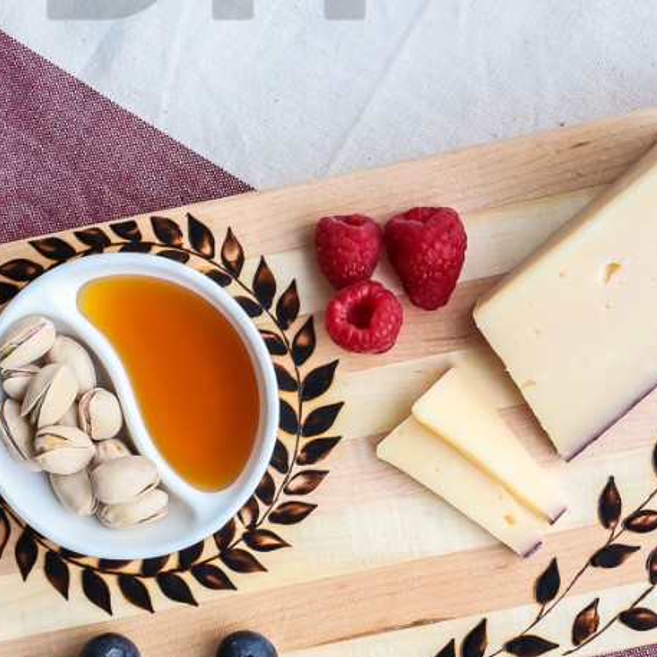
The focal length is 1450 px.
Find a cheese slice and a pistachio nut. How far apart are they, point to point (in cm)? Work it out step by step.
Cheese slice: pixel (627, 291), depth ≈ 36.9 cm
Pistachio nut: pixel (134, 511), depth ≈ 35.9 cm
Offset across the image ≈ 13.5 cm
Depth offset = 36.9 - 35.9 = 1.0 cm
Total distance = sqrt(offset across the image^2 + depth offset^2) = sqrt(13.5^2 + 1.0^2) = 13.5 cm
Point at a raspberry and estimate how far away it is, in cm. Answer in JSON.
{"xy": [427, 253], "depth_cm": 36.0}
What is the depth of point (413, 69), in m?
0.40
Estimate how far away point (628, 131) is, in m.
0.37
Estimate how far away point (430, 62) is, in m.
0.40
